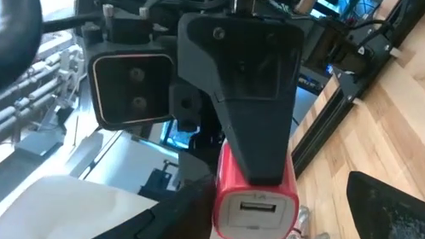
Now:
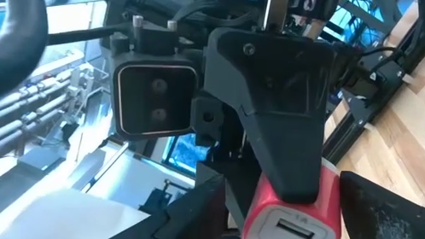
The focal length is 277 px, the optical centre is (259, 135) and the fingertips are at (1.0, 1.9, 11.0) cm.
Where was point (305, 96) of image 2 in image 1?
[275, 80]
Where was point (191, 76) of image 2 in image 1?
[167, 63]
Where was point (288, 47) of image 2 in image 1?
[259, 30]
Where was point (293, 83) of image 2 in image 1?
[264, 66]
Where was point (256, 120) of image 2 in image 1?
[226, 107]
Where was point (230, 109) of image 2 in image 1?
[206, 95]
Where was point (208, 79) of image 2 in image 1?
[181, 67]
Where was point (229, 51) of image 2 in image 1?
[200, 37]
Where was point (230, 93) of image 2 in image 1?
[203, 80]
